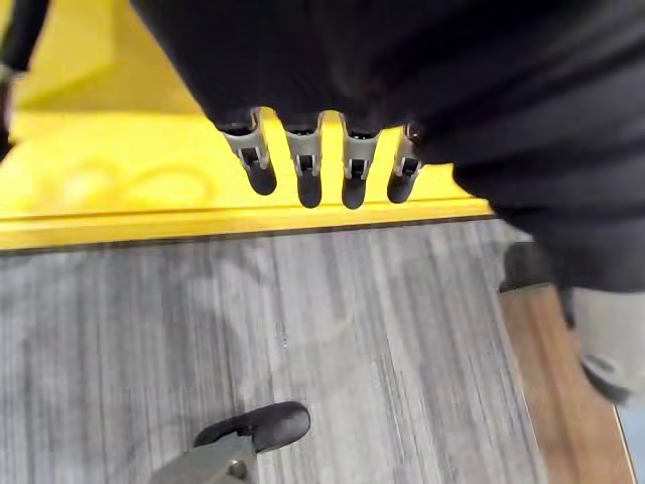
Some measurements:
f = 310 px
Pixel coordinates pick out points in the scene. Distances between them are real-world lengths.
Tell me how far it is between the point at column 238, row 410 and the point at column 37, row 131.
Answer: approx 18.3 inches
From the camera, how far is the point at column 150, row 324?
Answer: Estimated at 20.5 inches.
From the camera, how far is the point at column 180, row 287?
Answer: It's roughly 21.5 inches from the lens.
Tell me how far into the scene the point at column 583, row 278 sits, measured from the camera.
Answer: 4.9 inches, roughly.
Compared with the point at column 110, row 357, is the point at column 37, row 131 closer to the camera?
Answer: Yes
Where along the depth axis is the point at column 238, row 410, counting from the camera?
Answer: Around 20.9 inches.
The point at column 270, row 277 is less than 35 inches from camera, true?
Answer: Yes
